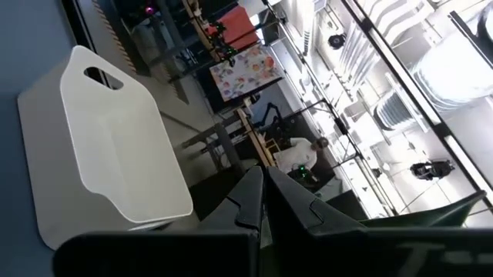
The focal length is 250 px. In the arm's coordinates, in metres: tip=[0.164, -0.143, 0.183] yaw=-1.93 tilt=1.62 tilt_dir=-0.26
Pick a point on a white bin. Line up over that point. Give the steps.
White bin: at (132, 146)
Where the gripper would land: below the picture
Error right in the picture ≈ -0.027 m
Error up in the picture ≈ 0.231 m
Picture right, in the arm's axes = (cos(yaw), sin(yaw)) = (cos(-1.93), sin(-1.93)) = (-0.352, -0.936)
Picture up, in the arm's axes = (-sin(yaw), cos(yaw)) = (0.936, -0.352)
Move = error right · picture right + error up · picture up = -0.027 · (-0.352, -0.936) + 0.231 · (0.936, -0.352) = (0.226, -0.056) m
Goal = tip + move = (0.164, -0.143) + (0.226, -0.056) = (0.390, -0.199) m
Length of the move = √(0.226² + (-0.056)²) = 0.233 m
Lined up before the move (within 0.02 m)? 0.233 ≥ 0.02, so no
